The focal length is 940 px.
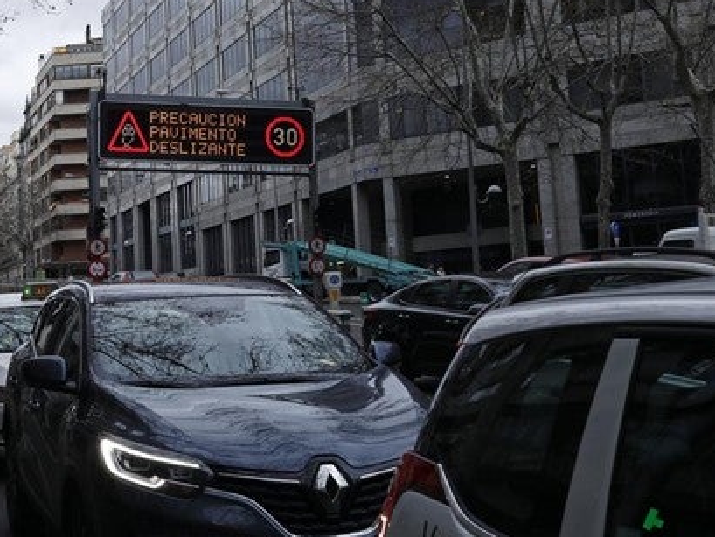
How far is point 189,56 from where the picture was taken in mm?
68475

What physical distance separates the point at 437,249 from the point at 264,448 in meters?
51.9

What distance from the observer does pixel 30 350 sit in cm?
665

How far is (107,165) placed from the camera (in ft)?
78.6

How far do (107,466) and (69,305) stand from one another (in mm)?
2205

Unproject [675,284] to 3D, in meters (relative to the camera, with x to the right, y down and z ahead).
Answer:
(0.71, 0.04, 2.15)

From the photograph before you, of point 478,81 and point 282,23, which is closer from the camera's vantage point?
point 478,81

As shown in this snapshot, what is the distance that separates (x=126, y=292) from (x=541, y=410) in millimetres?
4022

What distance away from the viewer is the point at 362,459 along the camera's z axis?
416 centimetres

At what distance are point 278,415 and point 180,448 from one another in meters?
0.53

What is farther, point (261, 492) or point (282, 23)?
point (282, 23)

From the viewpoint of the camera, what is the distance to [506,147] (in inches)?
958

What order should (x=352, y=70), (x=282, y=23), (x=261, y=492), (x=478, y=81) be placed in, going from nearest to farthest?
1. (x=261, y=492)
2. (x=478, y=81)
3. (x=352, y=70)
4. (x=282, y=23)

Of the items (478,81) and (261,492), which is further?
(478,81)

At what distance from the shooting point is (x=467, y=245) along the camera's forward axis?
54585 millimetres

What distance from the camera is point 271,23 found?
52491 mm

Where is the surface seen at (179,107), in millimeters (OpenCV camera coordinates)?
(-3784, -3414, 19717)

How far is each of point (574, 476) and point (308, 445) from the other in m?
2.29

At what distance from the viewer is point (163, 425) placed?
420cm

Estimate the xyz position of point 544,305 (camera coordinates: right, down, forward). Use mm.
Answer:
(461, 91, 2343)

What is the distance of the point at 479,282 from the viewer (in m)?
12.9

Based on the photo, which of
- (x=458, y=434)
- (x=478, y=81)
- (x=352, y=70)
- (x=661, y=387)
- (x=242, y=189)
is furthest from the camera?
(x=242, y=189)

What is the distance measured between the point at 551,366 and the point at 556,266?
108 inches
